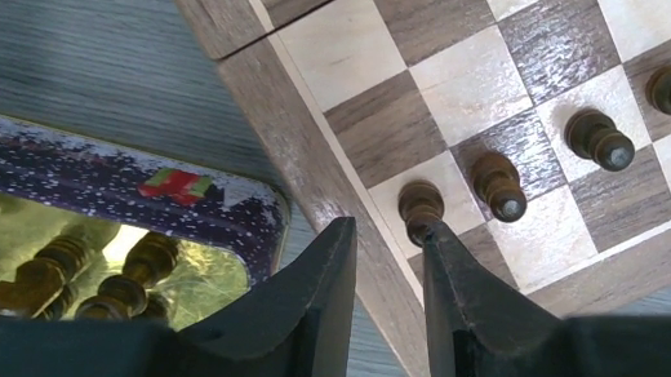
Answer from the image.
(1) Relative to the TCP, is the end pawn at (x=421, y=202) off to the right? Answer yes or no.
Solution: yes
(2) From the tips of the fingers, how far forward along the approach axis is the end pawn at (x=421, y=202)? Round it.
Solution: around 0.02 metres
